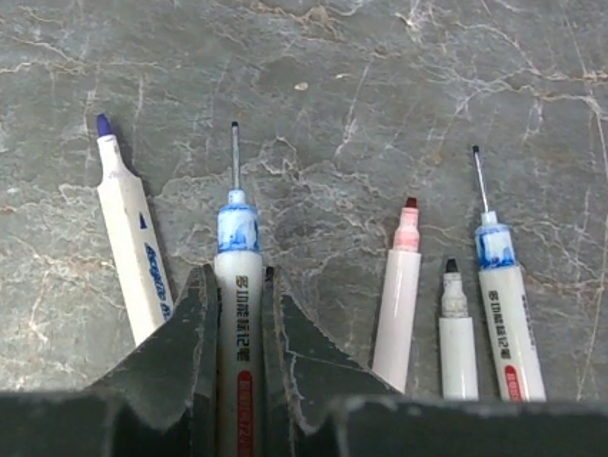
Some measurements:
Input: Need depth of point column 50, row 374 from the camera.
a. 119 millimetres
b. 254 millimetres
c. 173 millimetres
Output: c
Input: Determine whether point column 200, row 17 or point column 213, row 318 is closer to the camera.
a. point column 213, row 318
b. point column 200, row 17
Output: a
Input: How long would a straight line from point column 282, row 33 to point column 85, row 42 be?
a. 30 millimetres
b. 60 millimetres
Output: b
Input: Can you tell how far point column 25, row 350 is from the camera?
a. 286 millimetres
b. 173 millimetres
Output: b
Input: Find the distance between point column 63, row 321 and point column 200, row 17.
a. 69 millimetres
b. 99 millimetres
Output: b
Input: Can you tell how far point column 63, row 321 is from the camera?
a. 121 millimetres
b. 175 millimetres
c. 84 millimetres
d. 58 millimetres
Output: b
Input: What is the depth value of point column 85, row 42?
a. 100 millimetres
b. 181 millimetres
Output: b
